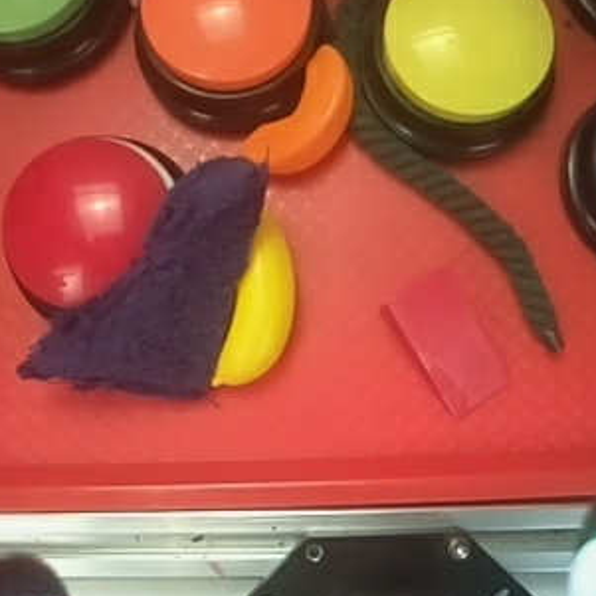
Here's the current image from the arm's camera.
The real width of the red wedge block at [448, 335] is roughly 0.031 meters.
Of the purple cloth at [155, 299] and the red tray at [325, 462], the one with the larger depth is the red tray.
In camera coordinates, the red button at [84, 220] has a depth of 0.253 meters.
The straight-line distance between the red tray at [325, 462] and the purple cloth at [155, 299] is 0.102 meters.
